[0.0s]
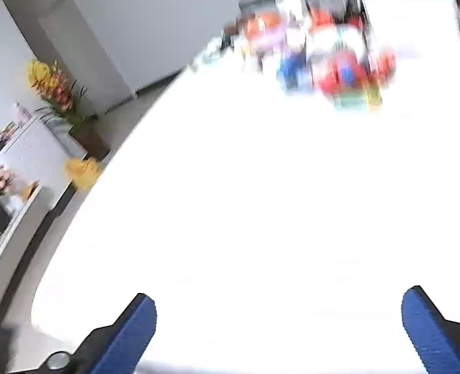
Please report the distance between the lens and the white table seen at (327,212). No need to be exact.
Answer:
Depth: 0.3 meters.
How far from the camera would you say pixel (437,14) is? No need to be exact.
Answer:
0.4 meters or so.
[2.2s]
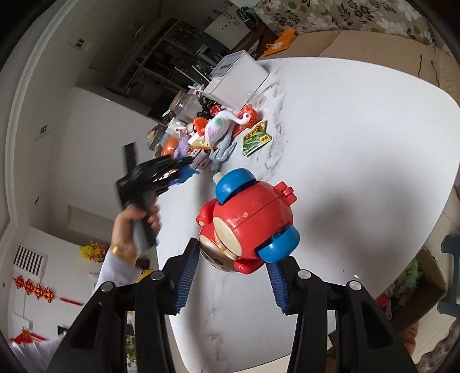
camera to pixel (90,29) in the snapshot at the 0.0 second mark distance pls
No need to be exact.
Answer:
Maybe 3.3 meters.
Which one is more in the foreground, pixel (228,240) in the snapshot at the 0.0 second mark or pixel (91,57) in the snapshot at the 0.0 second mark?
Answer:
Pixel (228,240) in the snapshot at the 0.0 second mark is nearer the lens.
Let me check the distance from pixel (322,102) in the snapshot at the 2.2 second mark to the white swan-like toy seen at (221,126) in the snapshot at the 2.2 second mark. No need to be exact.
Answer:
Straight line: 0.2 meters.
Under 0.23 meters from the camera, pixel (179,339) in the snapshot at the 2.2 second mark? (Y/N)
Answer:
N
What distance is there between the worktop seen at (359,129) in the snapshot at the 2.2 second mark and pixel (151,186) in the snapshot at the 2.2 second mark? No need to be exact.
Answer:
I'd say 0.3 meters.
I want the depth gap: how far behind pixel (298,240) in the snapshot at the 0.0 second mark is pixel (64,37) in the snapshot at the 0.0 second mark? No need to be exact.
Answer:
The gap is 3.2 meters.
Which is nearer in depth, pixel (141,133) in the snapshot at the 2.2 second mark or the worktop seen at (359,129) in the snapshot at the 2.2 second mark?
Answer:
The worktop seen at (359,129) in the snapshot at the 2.2 second mark.
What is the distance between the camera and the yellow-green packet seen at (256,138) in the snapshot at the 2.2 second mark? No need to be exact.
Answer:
I'd estimate 0.3 meters.
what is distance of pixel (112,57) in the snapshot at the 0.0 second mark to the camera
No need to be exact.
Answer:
3.5 meters or so.
